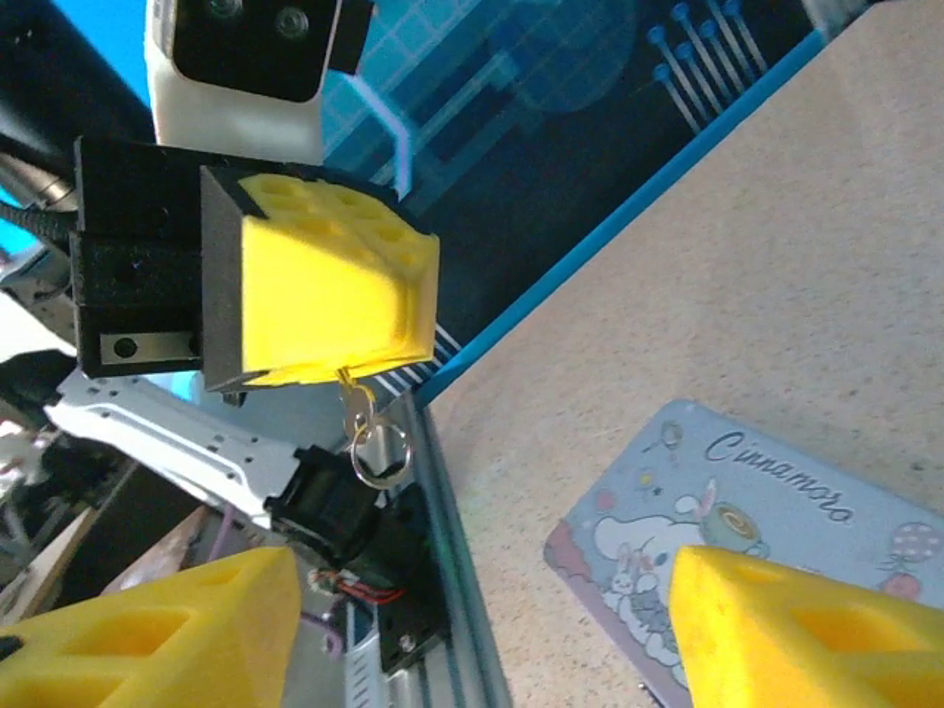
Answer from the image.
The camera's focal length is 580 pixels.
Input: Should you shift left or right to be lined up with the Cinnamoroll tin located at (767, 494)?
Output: Right.
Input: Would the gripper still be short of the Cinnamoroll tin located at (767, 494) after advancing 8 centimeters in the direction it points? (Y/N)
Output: Y.
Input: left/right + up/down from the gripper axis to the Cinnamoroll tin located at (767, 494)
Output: Right: 13.7 centimeters; down: 10.5 centimeters.
